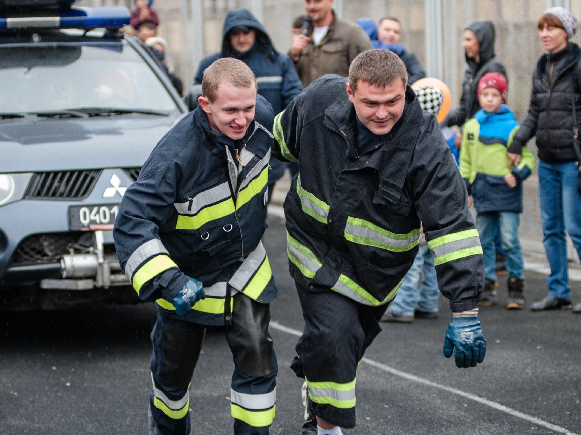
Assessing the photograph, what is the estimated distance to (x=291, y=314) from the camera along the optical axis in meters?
7.50

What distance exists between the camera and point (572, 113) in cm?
736

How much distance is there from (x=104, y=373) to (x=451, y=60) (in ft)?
20.6

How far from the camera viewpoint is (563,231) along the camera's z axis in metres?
7.67

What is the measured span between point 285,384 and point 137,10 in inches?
322

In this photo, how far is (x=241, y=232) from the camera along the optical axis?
4.34 metres

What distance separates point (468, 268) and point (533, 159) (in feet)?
13.5

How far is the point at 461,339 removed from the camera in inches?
155

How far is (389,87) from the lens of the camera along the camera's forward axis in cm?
399

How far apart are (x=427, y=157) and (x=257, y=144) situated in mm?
754

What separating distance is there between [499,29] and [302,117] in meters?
6.16

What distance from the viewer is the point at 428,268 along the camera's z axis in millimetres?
7425

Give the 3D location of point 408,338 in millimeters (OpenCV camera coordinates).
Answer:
(781, 803, 6796)

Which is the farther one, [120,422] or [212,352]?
[212,352]

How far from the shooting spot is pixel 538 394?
548 centimetres

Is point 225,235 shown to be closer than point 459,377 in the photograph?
Yes

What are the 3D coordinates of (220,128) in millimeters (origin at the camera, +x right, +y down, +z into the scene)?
(-284, -365, 4196)

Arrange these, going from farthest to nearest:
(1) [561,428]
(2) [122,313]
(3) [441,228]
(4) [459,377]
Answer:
(2) [122,313] → (4) [459,377] → (1) [561,428] → (3) [441,228]

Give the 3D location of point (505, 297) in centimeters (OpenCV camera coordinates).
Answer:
(168, 63, 803)

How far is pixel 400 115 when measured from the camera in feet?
13.5

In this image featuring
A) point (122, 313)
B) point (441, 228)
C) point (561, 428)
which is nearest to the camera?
point (441, 228)

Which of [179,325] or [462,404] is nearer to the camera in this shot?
[179,325]

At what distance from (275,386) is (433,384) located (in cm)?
147
